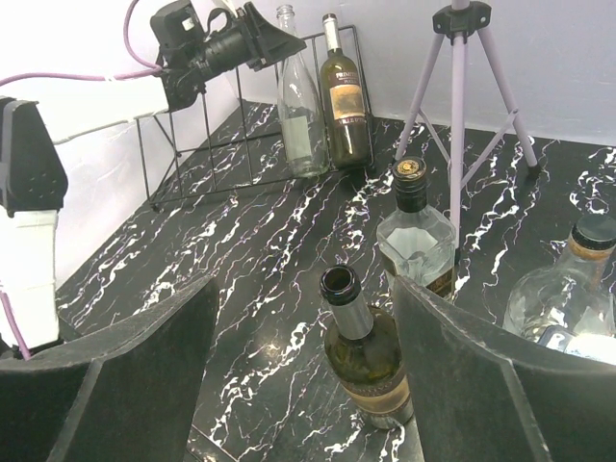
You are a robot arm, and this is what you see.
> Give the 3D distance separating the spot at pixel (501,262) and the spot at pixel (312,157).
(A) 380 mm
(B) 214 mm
A
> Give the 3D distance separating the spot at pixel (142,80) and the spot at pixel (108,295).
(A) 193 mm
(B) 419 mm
B
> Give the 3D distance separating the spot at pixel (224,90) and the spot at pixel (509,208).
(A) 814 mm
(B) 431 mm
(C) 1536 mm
A
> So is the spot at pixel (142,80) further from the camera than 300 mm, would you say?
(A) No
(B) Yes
B
